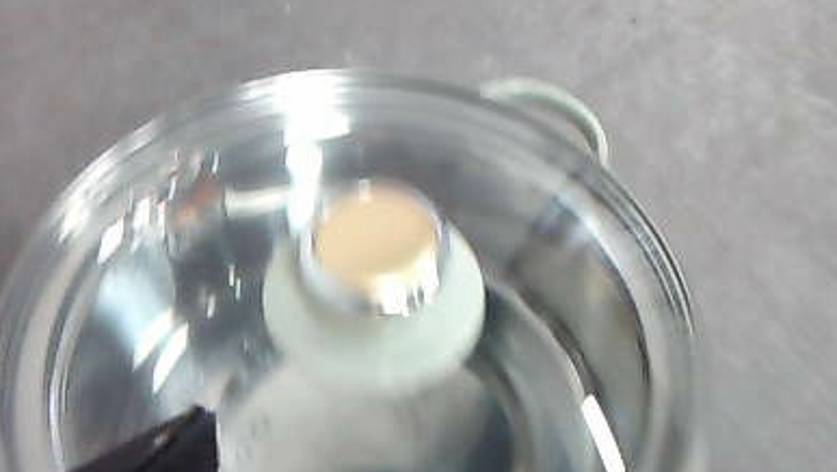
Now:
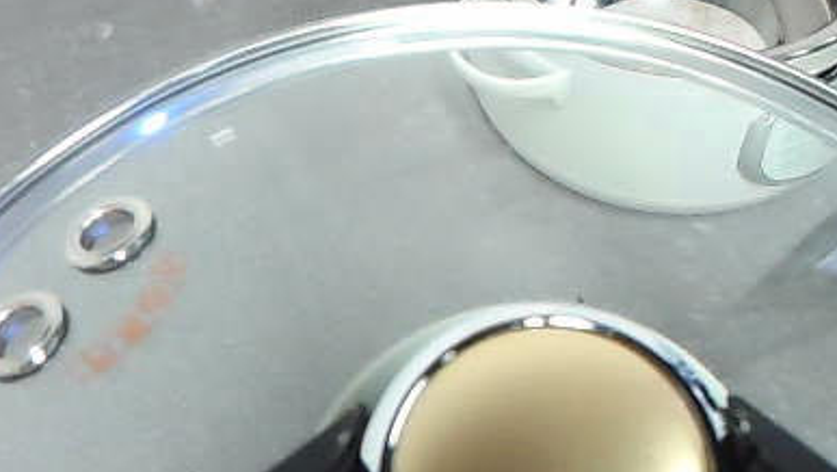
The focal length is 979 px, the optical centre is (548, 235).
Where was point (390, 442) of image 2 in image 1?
moved
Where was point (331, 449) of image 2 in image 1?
on the gripper
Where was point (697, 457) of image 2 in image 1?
moved
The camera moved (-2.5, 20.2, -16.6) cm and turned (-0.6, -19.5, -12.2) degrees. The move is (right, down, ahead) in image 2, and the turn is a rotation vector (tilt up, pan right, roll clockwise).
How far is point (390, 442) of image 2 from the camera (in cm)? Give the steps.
In image 1: it moved, so can't triangulate
Depth by eye ≈ 11.0 cm
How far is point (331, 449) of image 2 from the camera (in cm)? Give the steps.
In image 1: it moves with the camera, so can't triangulate
Depth by eye ≈ 11.3 cm
